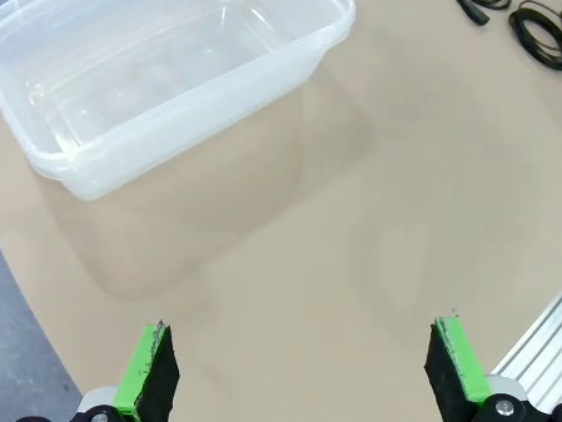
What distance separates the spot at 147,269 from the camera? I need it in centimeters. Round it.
Roughly 40 cm.
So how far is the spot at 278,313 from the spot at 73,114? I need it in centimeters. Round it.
Roughly 29 cm in a straight line.
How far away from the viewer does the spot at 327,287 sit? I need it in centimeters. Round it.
Approximately 42 cm.
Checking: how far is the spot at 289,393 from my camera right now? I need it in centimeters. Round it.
That's 38 cm.
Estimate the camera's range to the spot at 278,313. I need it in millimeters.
I'd estimate 407 mm.
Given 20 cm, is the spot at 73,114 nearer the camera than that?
No
